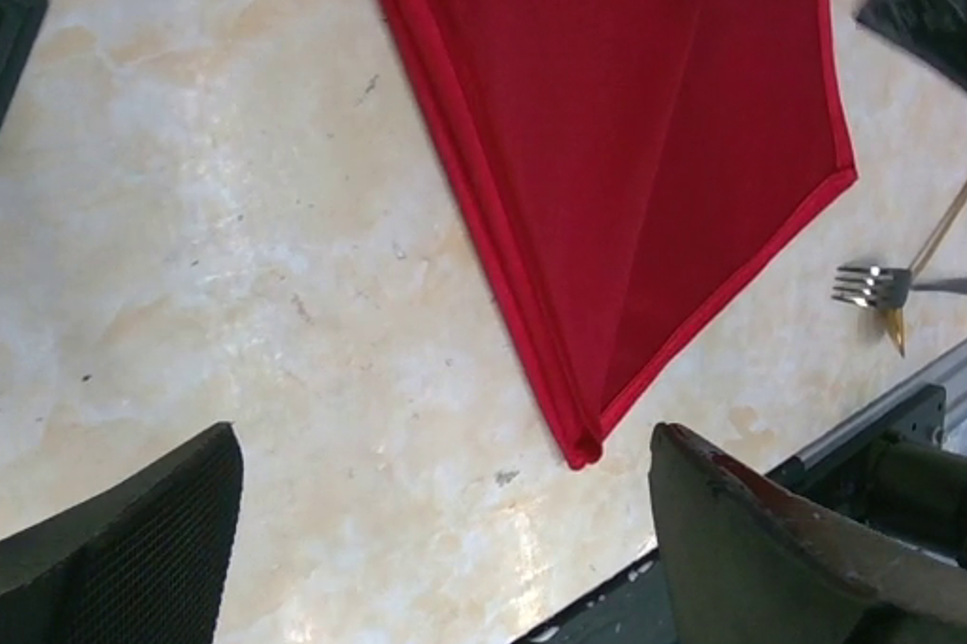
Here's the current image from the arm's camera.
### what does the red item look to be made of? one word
fabric

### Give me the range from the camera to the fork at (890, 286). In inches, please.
Around 18.6 inches.

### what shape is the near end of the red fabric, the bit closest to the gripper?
a pointed corner

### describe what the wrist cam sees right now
A folded red cloth lies on a cream, marble-patterned surface, running in from the top edge. A fork rests across another thin utensil on the right, and dark hardware shows in the corners. Two dark green gripper fingers reach in from the bottom.

